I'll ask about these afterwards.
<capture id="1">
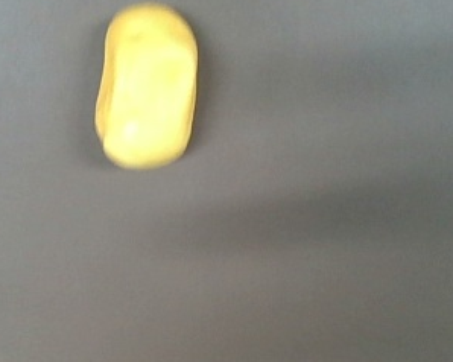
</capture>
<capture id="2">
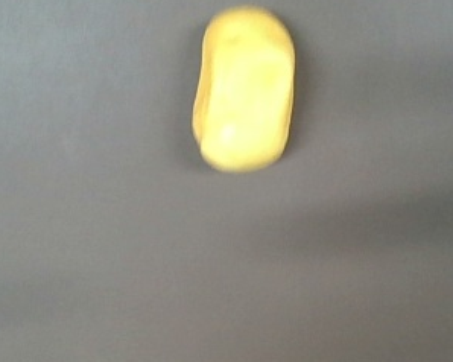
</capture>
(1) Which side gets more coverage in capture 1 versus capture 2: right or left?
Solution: Right.
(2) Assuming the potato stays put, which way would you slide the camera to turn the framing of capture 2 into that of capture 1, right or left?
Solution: Right.
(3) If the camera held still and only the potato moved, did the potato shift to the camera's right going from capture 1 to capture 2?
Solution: Yes.
